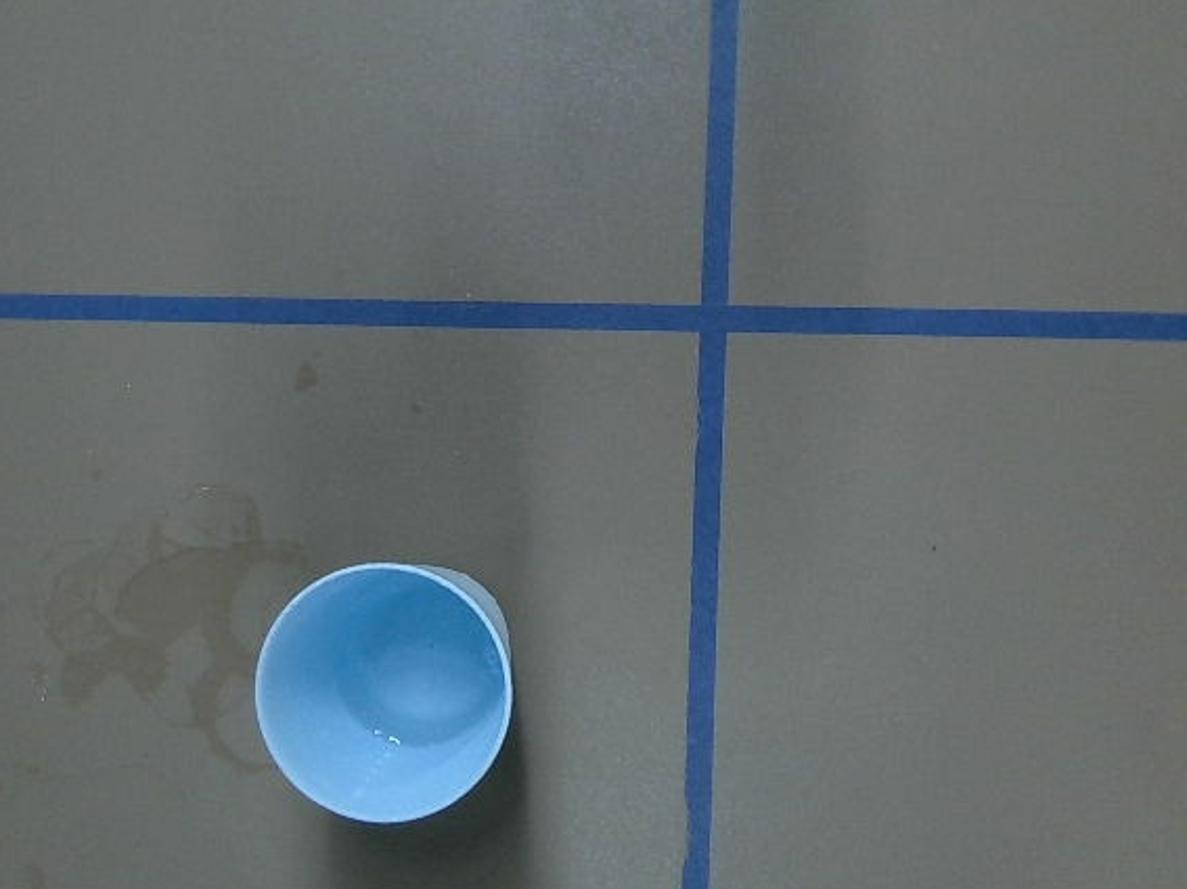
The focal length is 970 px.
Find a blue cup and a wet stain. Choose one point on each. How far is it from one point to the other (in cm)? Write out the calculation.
Blue cup: pixel (386, 680), depth: about 36.2 cm
Wet stain: pixel (166, 611), depth: about 37.8 cm
Offset across the image: about 9.2 cm
Depth offset = 37.8 - 36.2 = 1.6 cm
Total distance = sqrt(offset across the image^2 + depth offset^2) = sqrt(9.2^2 + 1.6^2) = 9.3 cm
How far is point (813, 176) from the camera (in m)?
0.360
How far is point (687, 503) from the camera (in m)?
0.364
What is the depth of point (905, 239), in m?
0.358
